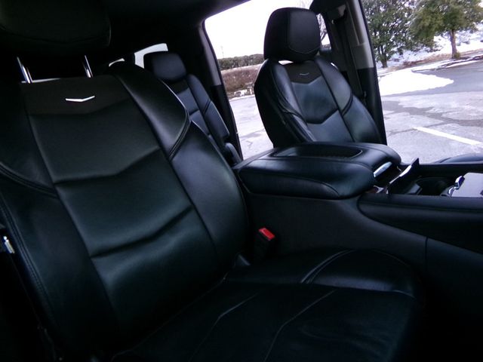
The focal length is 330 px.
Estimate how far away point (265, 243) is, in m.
0.881
